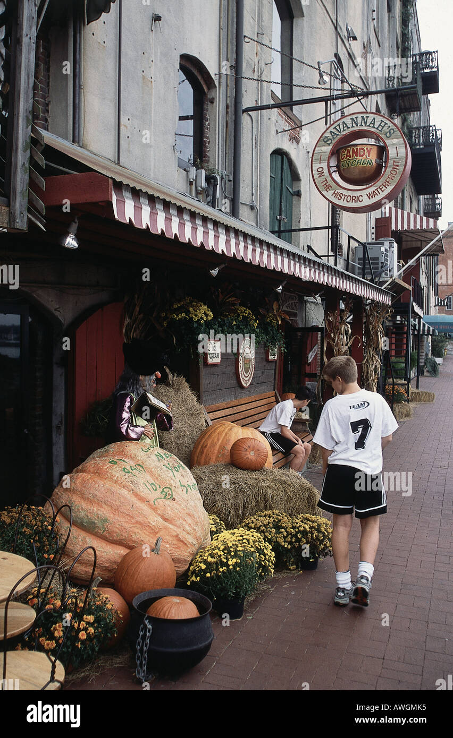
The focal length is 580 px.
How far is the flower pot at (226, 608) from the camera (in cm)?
443.0
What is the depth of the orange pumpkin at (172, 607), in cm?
370.9
